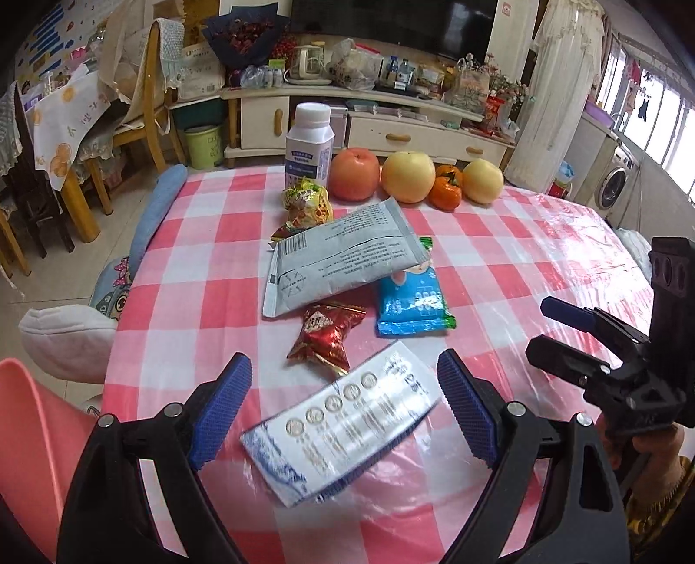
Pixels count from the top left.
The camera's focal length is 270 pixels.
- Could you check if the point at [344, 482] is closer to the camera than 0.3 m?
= Yes
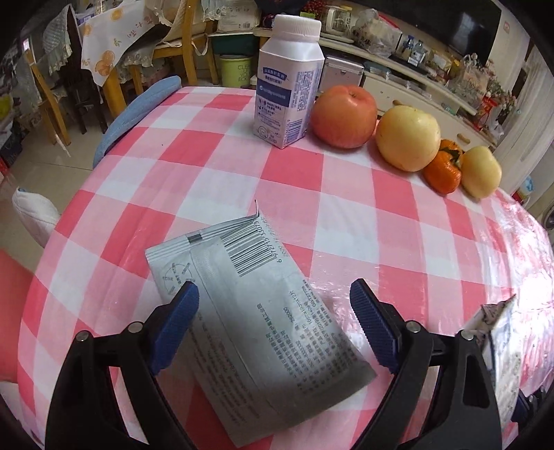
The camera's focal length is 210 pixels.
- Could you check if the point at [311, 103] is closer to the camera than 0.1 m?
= No
